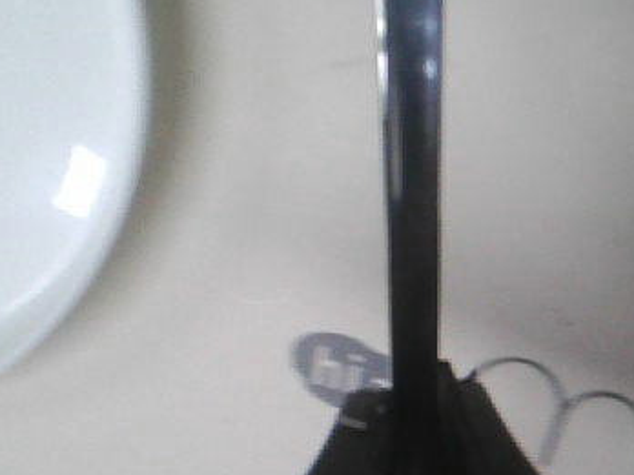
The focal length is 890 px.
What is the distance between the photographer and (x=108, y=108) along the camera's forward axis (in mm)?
224

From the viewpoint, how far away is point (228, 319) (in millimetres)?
232

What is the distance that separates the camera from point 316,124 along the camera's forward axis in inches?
8.72

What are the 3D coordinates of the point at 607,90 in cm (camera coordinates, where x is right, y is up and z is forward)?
(6.8, 3.5, 20.4)

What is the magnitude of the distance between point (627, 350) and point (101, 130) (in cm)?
13.8

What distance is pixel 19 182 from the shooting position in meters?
0.24

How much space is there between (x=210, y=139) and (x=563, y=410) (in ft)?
0.36

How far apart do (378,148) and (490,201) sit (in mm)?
31

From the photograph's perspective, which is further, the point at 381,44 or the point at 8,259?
the point at 8,259

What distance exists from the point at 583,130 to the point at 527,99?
0.60 inches

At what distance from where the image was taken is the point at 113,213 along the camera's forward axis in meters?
0.22

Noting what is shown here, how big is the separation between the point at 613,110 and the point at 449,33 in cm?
4.3

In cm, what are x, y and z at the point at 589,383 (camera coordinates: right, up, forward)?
(6.5, -3.5, 21.2)

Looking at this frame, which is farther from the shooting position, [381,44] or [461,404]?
[461,404]

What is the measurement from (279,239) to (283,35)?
50 mm

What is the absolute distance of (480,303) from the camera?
217 mm

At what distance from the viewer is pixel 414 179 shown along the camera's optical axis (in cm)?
8.6

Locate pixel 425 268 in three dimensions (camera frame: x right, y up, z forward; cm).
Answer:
(1.1, -0.3, 9.4)

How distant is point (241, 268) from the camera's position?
0.23 metres

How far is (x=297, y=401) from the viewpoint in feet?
0.75

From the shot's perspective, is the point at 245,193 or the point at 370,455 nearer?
the point at 370,455

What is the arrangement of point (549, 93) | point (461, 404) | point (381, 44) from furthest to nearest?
point (549, 93) > point (461, 404) > point (381, 44)

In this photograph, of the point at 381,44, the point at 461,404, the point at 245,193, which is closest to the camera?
the point at 381,44
